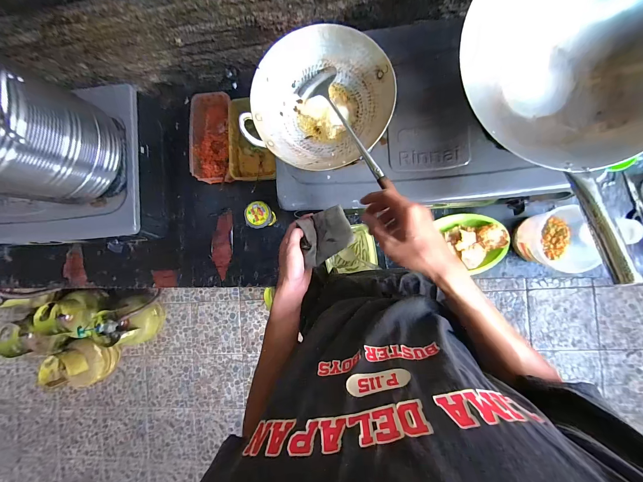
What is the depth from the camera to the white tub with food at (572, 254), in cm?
65.9
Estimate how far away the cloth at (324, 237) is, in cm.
49.3
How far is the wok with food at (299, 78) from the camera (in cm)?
57.6
